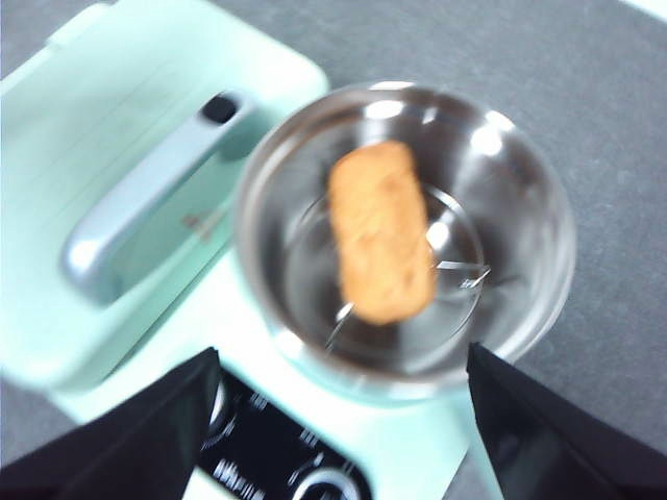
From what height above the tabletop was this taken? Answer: Approx. 33.4 cm.
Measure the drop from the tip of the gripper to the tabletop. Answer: Approx. 20.9 cm.
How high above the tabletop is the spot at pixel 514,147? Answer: Approx. 14.7 cm.
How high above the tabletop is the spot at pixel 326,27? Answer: Approx. 0.0 cm.
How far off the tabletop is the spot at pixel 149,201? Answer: Approx. 12.4 cm.
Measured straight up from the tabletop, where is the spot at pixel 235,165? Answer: Approx. 9.0 cm.
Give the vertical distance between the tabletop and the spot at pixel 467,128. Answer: Approx. 14.0 cm.
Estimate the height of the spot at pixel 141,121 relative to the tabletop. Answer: Approx. 8.8 cm.
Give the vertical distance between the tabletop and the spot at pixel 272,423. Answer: Approx. 5.8 cm.
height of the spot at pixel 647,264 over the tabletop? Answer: Approx. 0.0 cm.
